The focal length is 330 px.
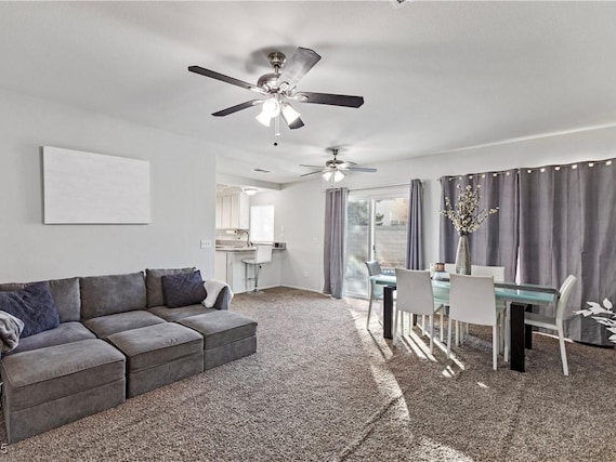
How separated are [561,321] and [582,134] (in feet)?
8.06

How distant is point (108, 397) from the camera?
2.34 meters

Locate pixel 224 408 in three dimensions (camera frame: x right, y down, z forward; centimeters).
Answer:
(-62, 131, 241)

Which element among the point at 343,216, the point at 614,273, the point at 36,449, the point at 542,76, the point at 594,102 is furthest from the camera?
the point at 343,216

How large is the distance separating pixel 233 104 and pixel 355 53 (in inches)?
55.3

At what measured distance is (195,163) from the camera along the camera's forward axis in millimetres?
4458

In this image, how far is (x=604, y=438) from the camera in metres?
2.20

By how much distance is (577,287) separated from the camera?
411 centimetres

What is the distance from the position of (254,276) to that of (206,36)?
5.25 m

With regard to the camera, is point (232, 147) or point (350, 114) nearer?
point (350, 114)

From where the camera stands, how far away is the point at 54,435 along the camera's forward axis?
2041 millimetres

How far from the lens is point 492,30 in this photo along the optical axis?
7.04 feet

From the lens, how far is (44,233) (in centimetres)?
318

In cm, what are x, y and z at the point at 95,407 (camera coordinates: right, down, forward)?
(-151, 125, 228)

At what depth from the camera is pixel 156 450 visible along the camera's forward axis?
1.94 m

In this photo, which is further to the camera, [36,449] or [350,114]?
[350,114]

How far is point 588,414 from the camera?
8.06 feet

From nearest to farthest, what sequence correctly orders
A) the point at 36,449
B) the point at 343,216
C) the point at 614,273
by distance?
1. the point at 36,449
2. the point at 614,273
3. the point at 343,216

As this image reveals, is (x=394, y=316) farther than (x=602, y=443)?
Yes

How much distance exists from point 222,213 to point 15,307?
19.8ft

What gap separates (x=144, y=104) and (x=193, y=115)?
0.50 m

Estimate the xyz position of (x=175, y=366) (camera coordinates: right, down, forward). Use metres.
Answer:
(-1.12, 1.15, 2.76)

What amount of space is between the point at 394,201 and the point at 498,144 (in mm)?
1804
